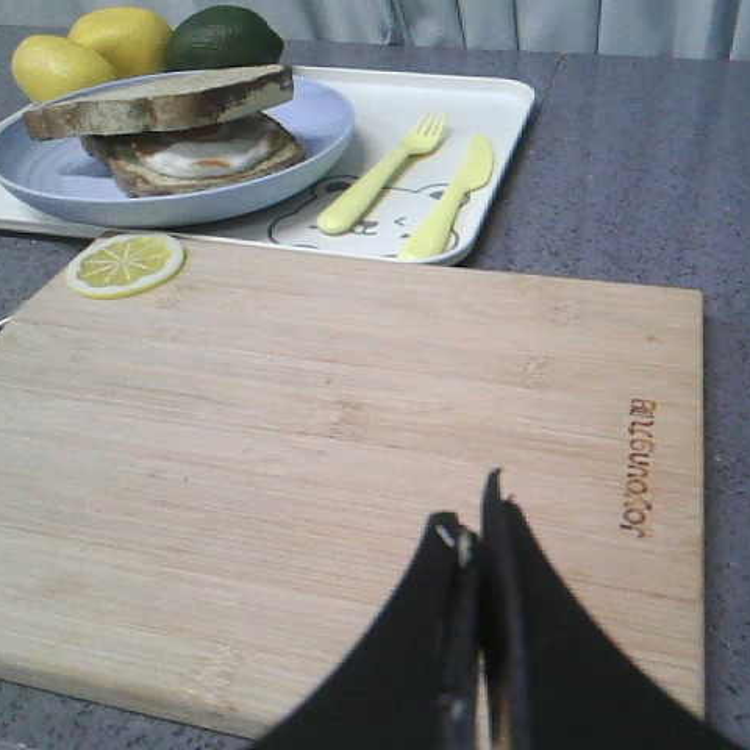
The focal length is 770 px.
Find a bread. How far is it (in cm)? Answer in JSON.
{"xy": [202, 97], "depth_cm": 42.1}
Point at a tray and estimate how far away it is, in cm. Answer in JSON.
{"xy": [492, 108], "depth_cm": 58.3}
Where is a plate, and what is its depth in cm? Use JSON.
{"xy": [52, 175], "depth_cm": 49.1}
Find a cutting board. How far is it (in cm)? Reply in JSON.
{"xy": [211, 457], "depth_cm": 30.3}
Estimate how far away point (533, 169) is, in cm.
51.5
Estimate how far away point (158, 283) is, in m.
0.392
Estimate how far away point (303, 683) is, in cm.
23.1
